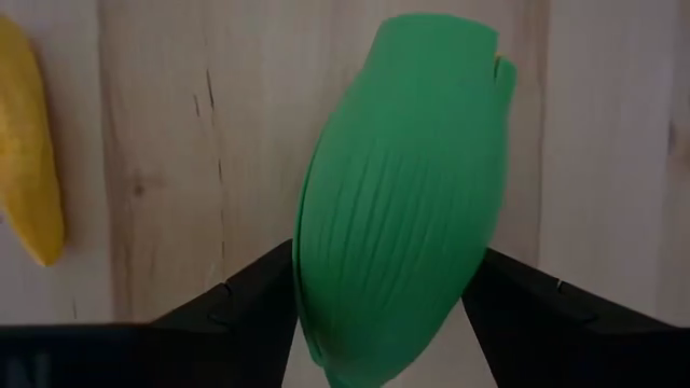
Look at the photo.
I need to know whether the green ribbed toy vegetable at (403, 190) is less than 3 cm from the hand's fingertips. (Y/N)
N
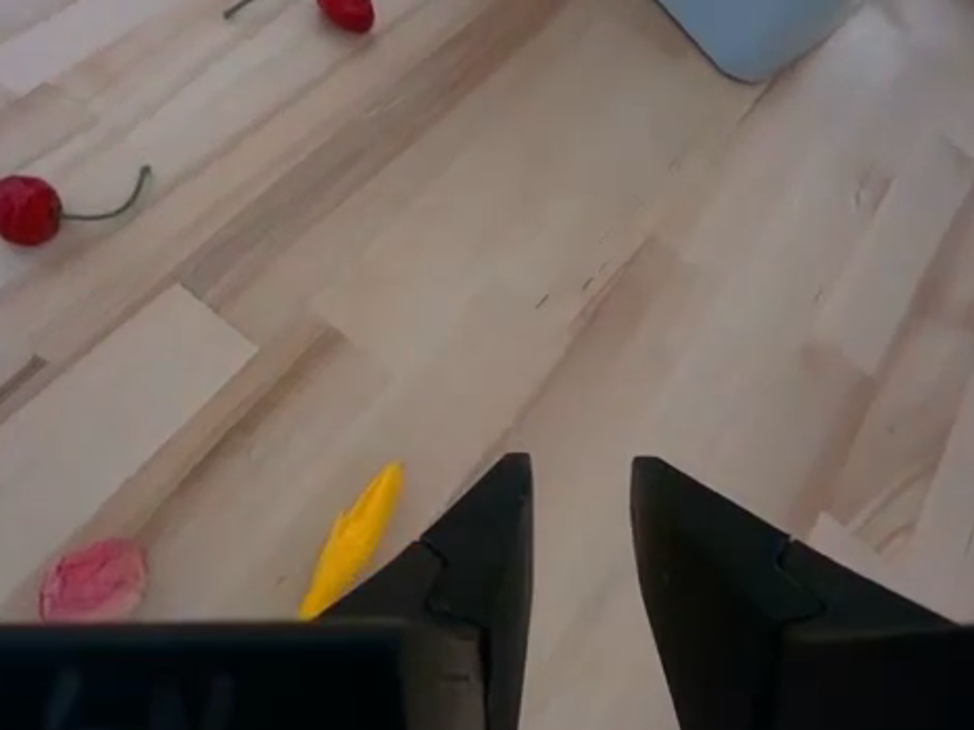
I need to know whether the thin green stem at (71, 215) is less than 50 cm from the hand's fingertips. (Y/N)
Y
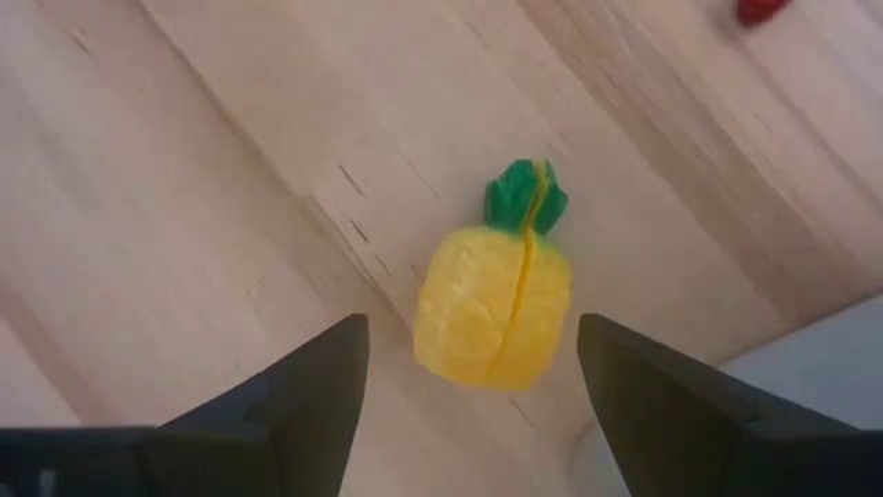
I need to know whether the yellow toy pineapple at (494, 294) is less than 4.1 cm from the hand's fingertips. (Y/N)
Y
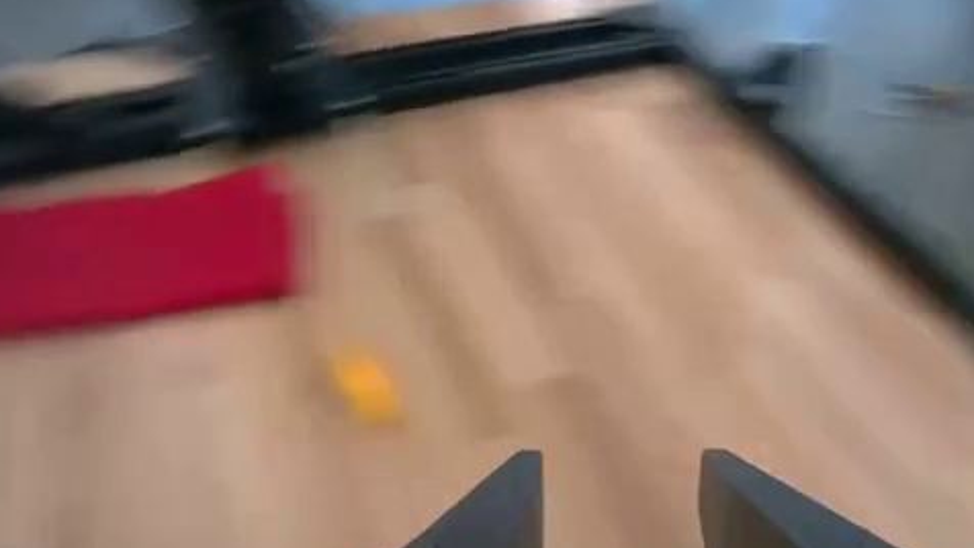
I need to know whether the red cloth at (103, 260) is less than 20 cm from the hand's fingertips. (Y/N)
N
